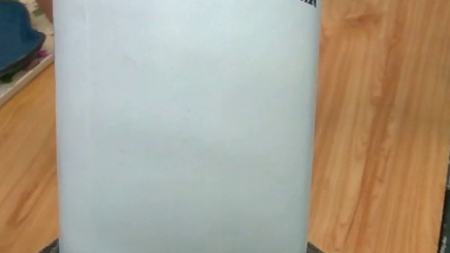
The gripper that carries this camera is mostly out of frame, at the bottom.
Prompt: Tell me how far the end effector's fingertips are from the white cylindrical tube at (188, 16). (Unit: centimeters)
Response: Around 8.5 centimeters to the white cylindrical tube.

